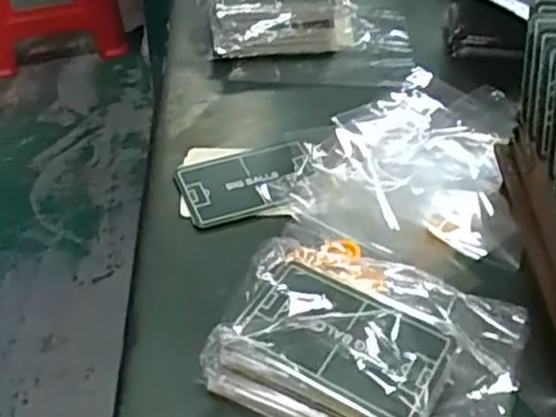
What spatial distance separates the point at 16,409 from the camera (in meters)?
1.135

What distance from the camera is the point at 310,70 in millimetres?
522

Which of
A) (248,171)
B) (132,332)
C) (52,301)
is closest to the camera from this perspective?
(132,332)

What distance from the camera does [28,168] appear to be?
5.281ft

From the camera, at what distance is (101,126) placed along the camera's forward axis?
1754mm

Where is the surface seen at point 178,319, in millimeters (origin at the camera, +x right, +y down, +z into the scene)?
(-49, 55, 349)

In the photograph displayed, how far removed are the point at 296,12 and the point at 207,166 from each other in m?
0.152

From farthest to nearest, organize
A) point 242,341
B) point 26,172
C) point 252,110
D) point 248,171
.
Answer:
point 26,172 > point 252,110 > point 248,171 > point 242,341

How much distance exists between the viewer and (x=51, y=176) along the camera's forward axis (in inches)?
62.16

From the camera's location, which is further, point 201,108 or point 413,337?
point 201,108

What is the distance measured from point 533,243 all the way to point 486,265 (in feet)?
0.088

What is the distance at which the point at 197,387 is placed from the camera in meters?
0.313

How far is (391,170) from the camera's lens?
0.419 meters

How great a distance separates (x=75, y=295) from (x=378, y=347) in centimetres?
111.3

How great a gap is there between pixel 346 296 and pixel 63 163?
1.408 meters

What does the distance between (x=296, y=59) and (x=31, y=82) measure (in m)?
1.547

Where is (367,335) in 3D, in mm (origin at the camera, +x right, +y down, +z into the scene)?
(38, 55, 311)

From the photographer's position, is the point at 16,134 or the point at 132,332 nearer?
the point at 132,332

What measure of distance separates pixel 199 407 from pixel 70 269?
45.01 inches

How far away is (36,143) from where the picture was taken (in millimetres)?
1677

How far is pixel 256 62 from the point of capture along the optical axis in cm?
51.6

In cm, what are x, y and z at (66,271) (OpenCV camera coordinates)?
(-41.7, 12.3, 138.4)

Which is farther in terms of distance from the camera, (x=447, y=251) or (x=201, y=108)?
(x=201, y=108)
